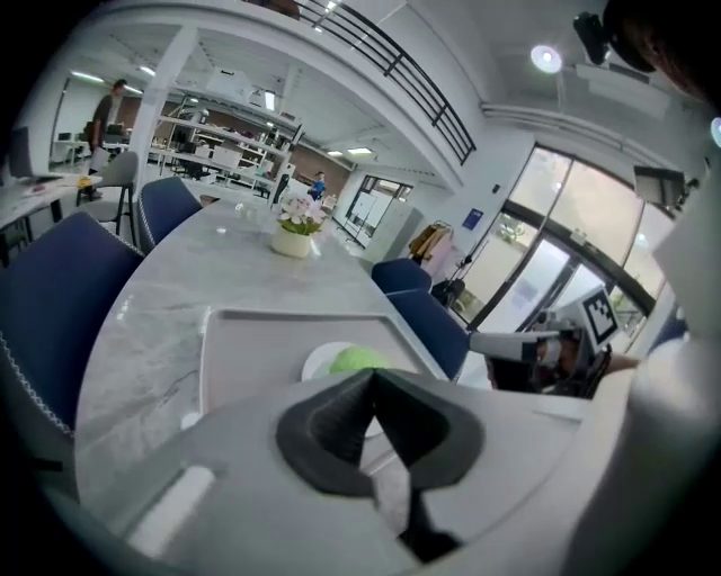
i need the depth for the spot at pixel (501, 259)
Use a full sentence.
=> The spot at pixel (501, 259) has a depth from the camera of 118.8 in.
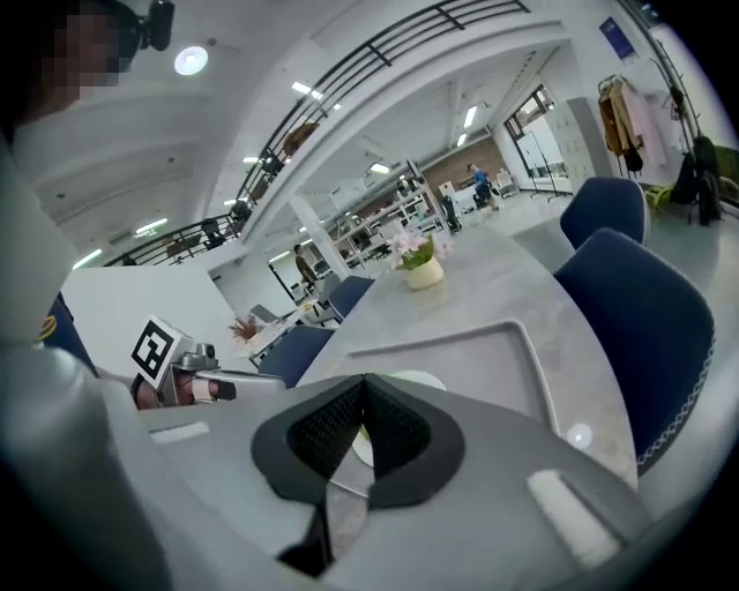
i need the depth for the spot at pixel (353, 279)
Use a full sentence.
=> The spot at pixel (353, 279) has a depth from the camera of 43.1 in.
